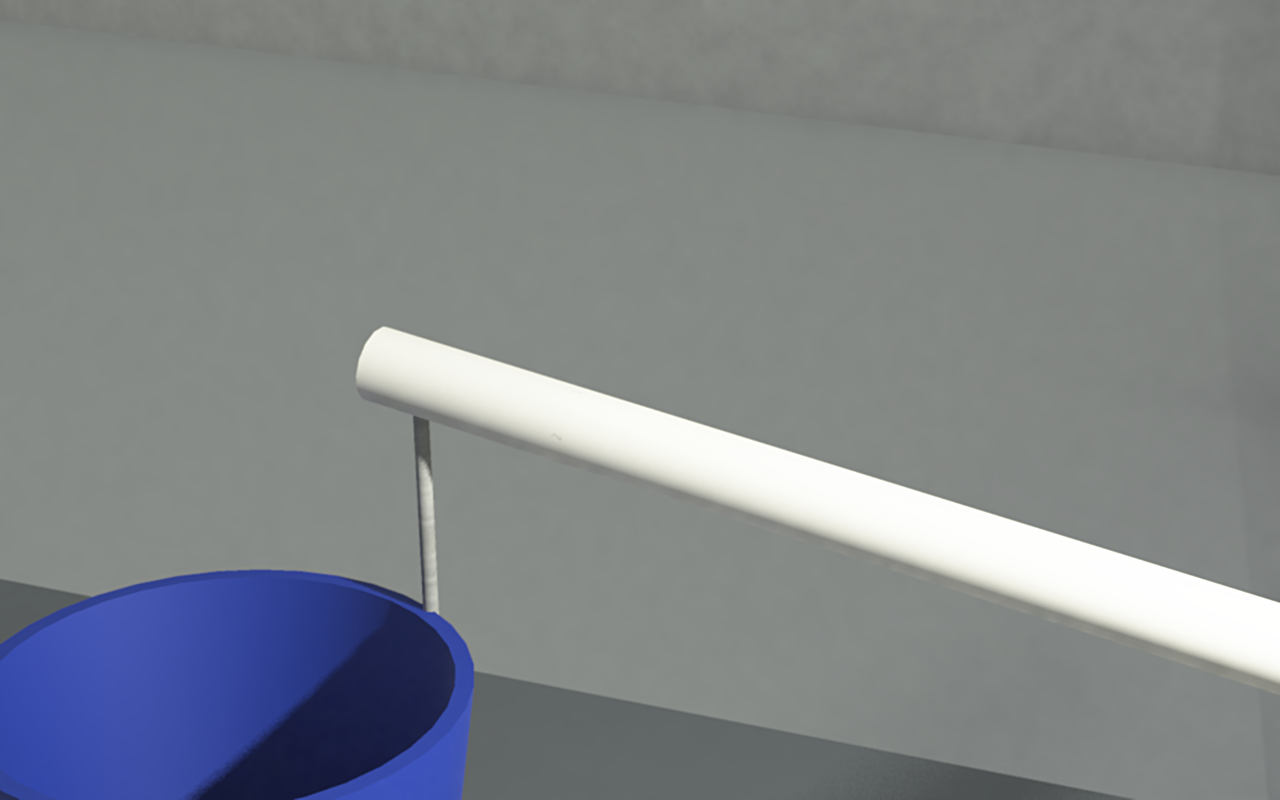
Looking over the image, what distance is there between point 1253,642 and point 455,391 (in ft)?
0.425

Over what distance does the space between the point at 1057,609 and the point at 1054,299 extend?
3.005 m

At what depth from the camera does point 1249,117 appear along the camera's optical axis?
3784 mm

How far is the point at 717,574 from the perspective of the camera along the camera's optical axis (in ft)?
8.561

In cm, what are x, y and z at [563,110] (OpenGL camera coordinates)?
(-12.6, 47.6, -416.3)

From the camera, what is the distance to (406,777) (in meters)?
0.383

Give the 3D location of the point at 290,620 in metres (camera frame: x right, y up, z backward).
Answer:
(-0.061, -0.038, -0.442)

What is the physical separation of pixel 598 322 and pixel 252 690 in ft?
9.293

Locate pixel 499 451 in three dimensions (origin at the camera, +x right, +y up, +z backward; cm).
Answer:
(-16.1, -5.9, -290.2)

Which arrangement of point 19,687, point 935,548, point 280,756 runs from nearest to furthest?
point 935,548, point 19,687, point 280,756

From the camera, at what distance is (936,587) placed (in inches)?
101.42

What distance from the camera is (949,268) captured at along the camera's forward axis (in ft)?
11.299

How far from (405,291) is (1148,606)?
3.057m

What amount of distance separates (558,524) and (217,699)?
2.279m

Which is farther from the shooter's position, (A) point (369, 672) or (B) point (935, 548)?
(A) point (369, 672)

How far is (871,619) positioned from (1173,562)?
34.3 centimetres

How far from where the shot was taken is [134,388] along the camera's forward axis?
3.090 m

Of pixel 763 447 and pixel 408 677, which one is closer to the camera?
pixel 763 447

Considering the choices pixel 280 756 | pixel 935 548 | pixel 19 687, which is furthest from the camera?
pixel 280 756

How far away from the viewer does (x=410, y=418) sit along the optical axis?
2.994 meters

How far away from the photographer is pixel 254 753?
1.473ft

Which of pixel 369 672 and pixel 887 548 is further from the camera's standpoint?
pixel 369 672

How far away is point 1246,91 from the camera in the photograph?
148.49 inches
